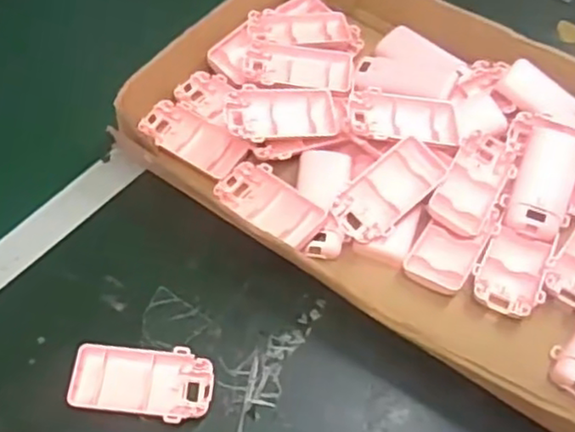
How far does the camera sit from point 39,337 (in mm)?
459

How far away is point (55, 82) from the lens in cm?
84.5

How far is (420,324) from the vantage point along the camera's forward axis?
51.1cm

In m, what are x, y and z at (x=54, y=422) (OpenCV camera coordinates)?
(-0.159, 0.141, 0.431)

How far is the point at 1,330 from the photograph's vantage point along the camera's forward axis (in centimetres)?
45.7

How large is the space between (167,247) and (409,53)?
307mm

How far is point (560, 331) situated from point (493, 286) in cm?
5.5

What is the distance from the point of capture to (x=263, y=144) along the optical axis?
561 millimetres

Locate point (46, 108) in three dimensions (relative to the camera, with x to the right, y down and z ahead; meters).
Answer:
(-0.314, -0.139, 0.839)

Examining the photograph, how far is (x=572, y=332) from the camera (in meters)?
0.511

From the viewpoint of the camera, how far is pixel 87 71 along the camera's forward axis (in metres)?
0.877

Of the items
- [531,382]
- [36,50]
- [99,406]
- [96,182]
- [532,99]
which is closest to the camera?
[99,406]

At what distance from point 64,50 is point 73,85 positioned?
1.78 inches

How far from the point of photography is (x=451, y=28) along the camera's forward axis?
66.8 cm

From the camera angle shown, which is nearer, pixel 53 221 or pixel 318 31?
pixel 53 221

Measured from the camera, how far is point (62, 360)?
1.490ft

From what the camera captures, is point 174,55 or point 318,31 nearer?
point 174,55

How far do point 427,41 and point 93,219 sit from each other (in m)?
0.363

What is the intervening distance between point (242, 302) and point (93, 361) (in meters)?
0.118

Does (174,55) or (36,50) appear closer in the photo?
(174,55)

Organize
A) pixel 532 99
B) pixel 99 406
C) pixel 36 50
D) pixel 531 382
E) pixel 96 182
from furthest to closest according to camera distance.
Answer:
pixel 36 50 → pixel 532 99 → pixel 96 182 → pixel 531 382 → pixel 99 406

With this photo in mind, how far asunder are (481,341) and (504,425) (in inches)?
2.42

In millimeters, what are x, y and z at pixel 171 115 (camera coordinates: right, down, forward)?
(-105, -89, 590)
